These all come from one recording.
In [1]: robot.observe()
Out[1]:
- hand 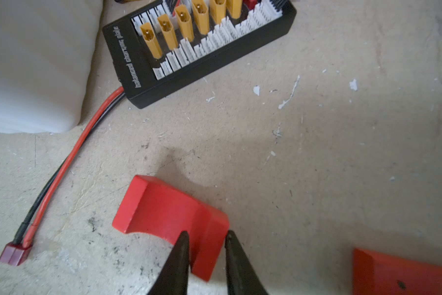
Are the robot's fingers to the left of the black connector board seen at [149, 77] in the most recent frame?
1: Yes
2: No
2
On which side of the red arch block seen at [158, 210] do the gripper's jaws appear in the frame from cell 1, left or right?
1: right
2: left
1
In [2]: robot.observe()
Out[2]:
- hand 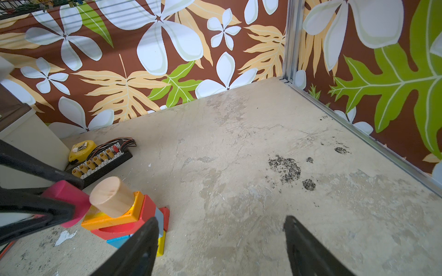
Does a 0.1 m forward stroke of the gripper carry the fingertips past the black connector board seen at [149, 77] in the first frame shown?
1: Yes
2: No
1
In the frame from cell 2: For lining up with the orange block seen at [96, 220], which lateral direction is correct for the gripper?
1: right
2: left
2
